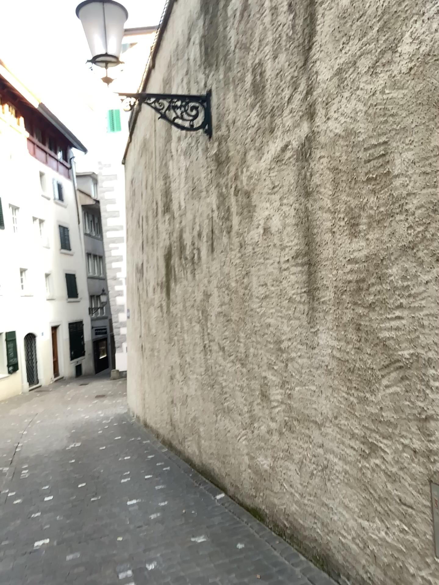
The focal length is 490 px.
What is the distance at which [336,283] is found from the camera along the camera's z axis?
2469 mm

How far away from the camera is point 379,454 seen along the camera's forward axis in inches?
85.4

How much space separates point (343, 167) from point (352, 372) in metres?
1.00

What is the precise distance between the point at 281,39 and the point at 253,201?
1061mm

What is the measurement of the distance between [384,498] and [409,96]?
1697mm

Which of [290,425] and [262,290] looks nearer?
[290,425]

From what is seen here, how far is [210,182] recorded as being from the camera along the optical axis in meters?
4.70

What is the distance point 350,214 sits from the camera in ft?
7.64

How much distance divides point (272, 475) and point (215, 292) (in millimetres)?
1838

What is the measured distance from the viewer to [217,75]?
14.6 feet

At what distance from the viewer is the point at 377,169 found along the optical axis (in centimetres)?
211

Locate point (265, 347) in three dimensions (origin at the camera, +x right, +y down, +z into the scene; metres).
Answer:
(0.33, 0.43, 3.45)

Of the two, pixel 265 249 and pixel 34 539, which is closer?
pixel 265 249

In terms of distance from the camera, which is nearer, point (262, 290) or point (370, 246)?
point (370, 246)

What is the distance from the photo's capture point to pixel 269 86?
3.24m

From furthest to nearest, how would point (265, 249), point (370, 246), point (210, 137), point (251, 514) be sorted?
point (210, 137) → point (251, 514) → point (265, 249) → point (370, 246)

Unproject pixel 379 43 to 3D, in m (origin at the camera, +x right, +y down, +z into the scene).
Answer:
(0.69, -1.04, 2.08)

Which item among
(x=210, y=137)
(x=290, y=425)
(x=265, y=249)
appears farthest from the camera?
(x=210, y=137)

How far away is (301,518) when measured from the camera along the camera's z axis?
3.01m

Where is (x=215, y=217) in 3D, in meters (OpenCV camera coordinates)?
(-0.03, -0.65, 4.56)

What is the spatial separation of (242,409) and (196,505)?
1.08 m

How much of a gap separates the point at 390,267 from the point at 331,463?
118cm

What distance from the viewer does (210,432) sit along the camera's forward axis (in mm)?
4988
